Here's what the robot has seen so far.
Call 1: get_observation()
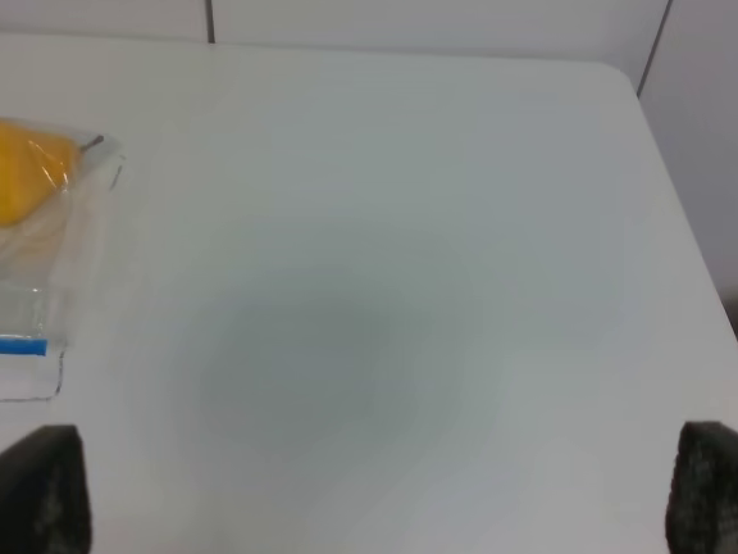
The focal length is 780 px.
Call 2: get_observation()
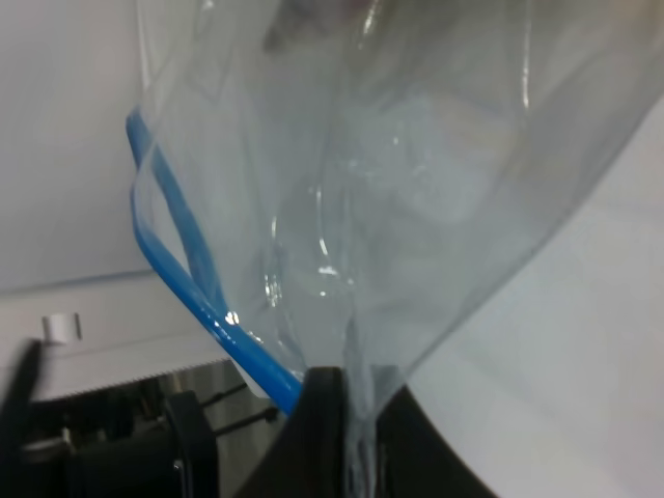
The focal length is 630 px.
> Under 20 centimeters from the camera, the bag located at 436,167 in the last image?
no
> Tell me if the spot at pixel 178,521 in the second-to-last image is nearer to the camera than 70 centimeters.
yes
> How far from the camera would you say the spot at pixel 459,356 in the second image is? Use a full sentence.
Seen from the camera, the spot at pixel 459,356 in the second image lies at a depth of 26.7 centimeters.
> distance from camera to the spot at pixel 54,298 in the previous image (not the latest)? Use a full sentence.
The camera is separated from the spot at pixel 54,298 in the previous image (not the latest) by 48.3 centimeters.
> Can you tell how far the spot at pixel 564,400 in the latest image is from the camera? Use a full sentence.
The distance from the camera to the spot at pixel 564,400 in the latest image comes out to 21.7 centimeters.
